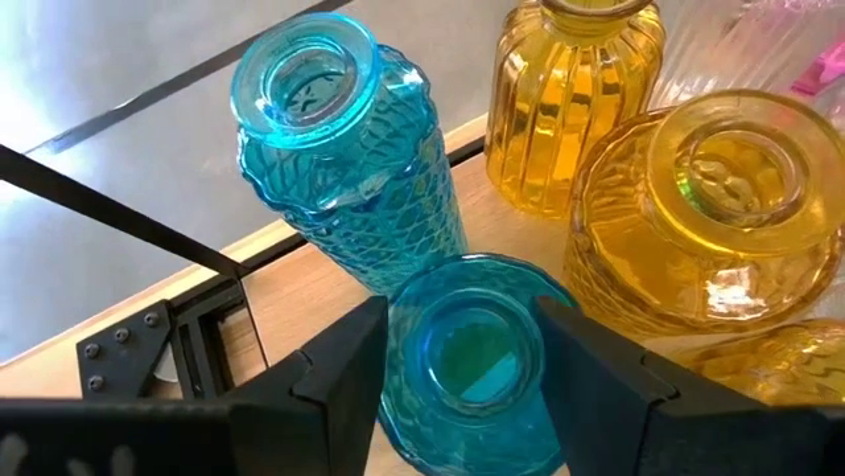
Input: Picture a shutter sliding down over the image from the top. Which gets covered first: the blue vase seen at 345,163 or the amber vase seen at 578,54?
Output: the amber vase
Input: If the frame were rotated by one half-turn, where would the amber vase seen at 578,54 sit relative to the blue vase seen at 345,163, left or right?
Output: left
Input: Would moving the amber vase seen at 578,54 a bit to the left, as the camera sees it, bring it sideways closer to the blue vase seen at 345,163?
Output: yes
